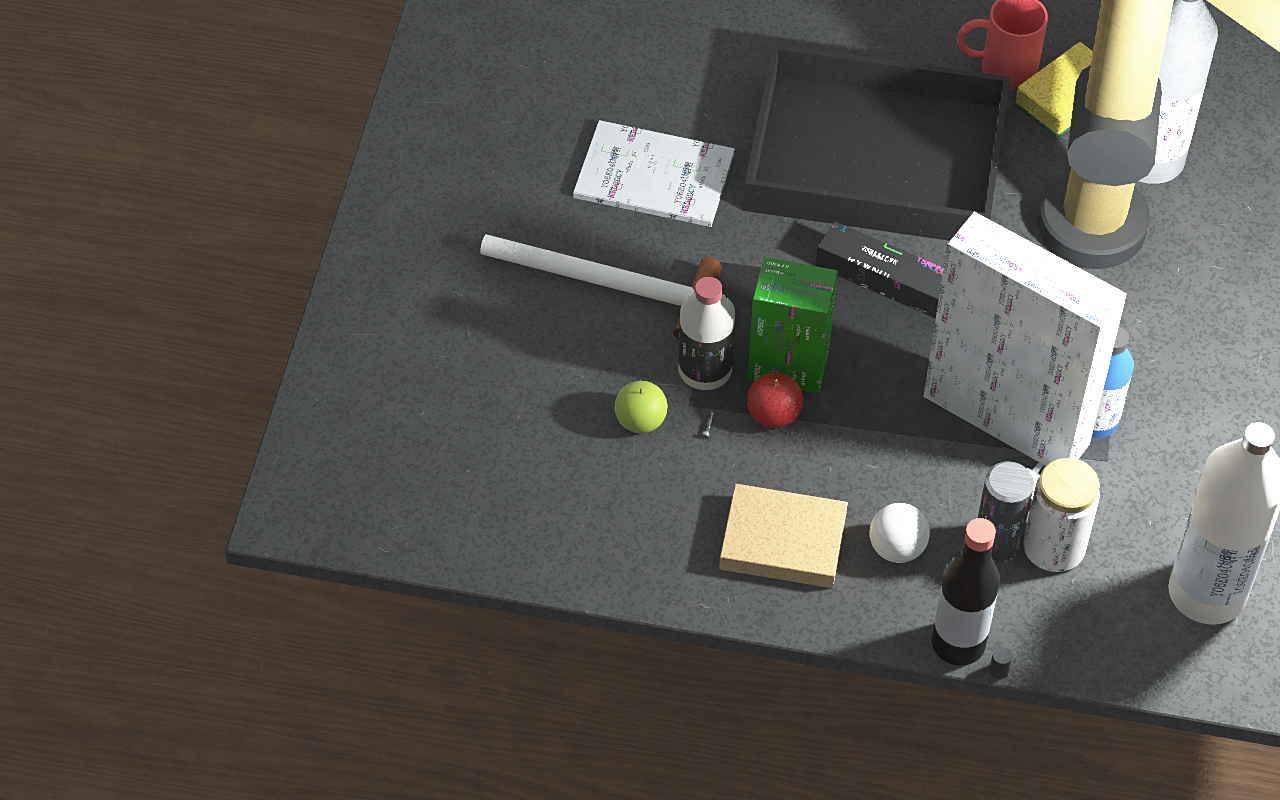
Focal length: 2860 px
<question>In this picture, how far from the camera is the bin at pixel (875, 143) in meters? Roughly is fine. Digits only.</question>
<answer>3.5</answer>
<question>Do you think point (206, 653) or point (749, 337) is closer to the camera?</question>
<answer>point (749, 337)</answer>
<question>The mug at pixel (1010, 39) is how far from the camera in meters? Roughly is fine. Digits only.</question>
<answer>3.5</answer>
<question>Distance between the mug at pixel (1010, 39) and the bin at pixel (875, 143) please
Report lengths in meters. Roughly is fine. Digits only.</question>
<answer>0.2</answer>
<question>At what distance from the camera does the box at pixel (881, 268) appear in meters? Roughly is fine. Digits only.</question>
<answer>3.4</answer>
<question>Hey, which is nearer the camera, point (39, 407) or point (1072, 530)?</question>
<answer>point (1072, 530)</answer>
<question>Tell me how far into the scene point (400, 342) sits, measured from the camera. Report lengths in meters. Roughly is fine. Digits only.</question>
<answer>3.4</answer>
